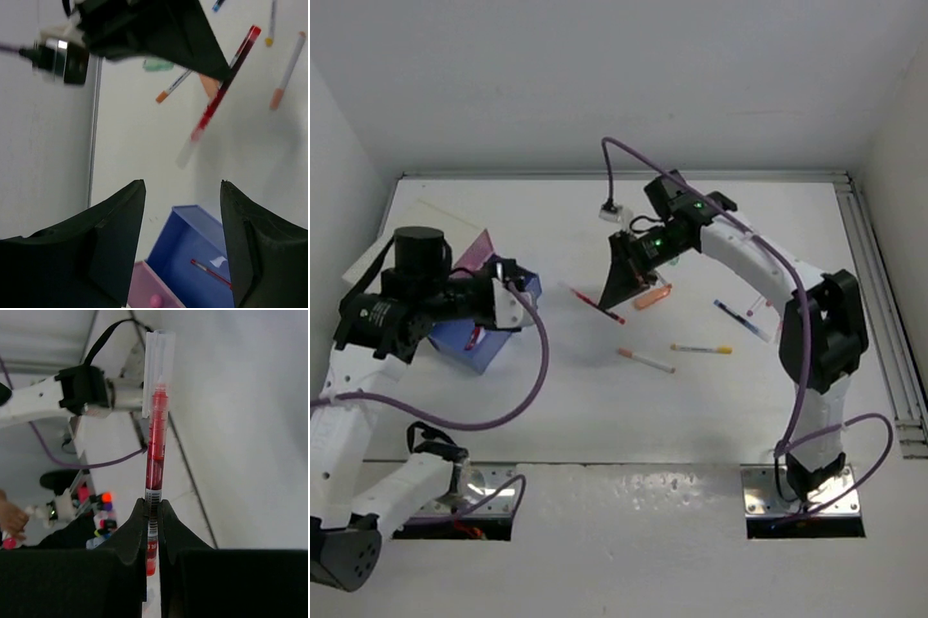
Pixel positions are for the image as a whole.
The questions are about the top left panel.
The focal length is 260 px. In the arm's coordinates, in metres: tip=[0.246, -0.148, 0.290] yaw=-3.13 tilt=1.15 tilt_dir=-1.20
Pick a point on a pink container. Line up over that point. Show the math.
Pink container: pixel (144, 286)
Going straight down, the gripper lands at: (306, 191)
Gap right in the picture ≈ -0.213 m
Gap up in the picture ≈ -0.143 m
Picture right, in the arm's axes = (cos(yaw), sin(yaw)) = (cos(-3.13), sin(-3.13)) = (-1.000, -0.012)
Picture up, in the arm's axes = (-sin(yaw), cos(yaw)) = (0.012, -1.000)
Move = gap right × picture right + gap up × picture up = -0.213 × (-1.000, -0.012) + (-0.143) × (0.012, -1.000) = (0.211, 0.146) m
New position = tip + move = (0.246, -0.148) + (0.211, 0.146) = (0.457, -0.002) m
Length of the move = √(0.211² + 0.146²) = 0.257 m
Lined up to begin with (within 0.02 m)? 0.257 ≥ 0.02, so no
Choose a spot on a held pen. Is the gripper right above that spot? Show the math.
Held pen: pixel (219, 97)
Going straight down, the gripper lands at: (306, 191)
Gap right in the picture ≈ -0.021 m
Gap up in the picture ≈ 0.085 m
Picture right, in the arm's axes = (cos(yaw), sin(yaw)) = (cos(-3.13), sin(-3.13)) = (-1.000, -0.012)
Picture up, in the arm's axes = (-sin(yaw), cos(yaw)) = (0.012, -1.000)
Move = gap right × picture right + gap up × picture up = -0.021 × (-1.000, -0.012) + 0.085 × (0.012, -1.000) = (0.022, -0.085) m
New position = tip + move = (0.246, -0.148) + (0.022, -0.085) = (0.268, -0.233) m
Length of the move = √(0.022² + (-0.085)²) = 0.088 m
Lined up (within 0.02 m)? 0.088 ≥ 0.02, so no
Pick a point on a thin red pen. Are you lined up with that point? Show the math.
Thin red pen: pixel (209, 271)
Going straight down, the gripper lands at: (306, 191)
Gap right in the picture ≈ -0.169 m
Gap up in the picture ≈ -0.136 m
Picture right, in the arm's axes = (cos(yaw), sin(yaw)) = (cos(-3.13), sin(-3.13)) = (-1.000, -0.012)
Picture up, in the arm's axes = (-sin(yaw), cos(yaw)) = (0.012, -1.000)
Move = gap right × picture right + gap up × picture up = -0.169 × (-1.000, -0.012) + (-0.136) × (0.012, -1.000) = (0.167, 0.138) m
New position = tip + move = (0.246, -0.148) + (0.167, 0.138) = (0.413, -0.010) m
Length of the move = √(0.167² + 0.138²) = 0.217 m
Lined up (within 0.02 m)? 0.217 ≥ 0.02, so no
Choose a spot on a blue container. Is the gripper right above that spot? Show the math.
Blue container: pixel (186, 250)
Going straight down, the gripper lands at: (306, 191)
Gap right in the picture ≈ -0.218 m
Gap up in the picture ≈ -0.106 m
Picture right, in the arm's axes = (cos(yaw), sin(yaw)) = (cos(-3.13), sin(-3.13)) = (-1.000, -0.012)
Picture up, in the arm's axes = (-sin(yaw), cos(yaw)) = (0.012, -1.000)
Move = gap right × picture right + gap up × picture up = -0.218 × (-1.000, -0.012) + (-0.106) × (0.012, -1.000) = (0.217, 0.109) m
New position = tip + move = (0.246, -0.148) + (0.217, 0.109) = (0.463, -0.039) m
Length of the move = √(0.217² + 0.109²) = 0.243 m
Lined up (within 0.02 m)? 0.243 ≥ 0.02, so no
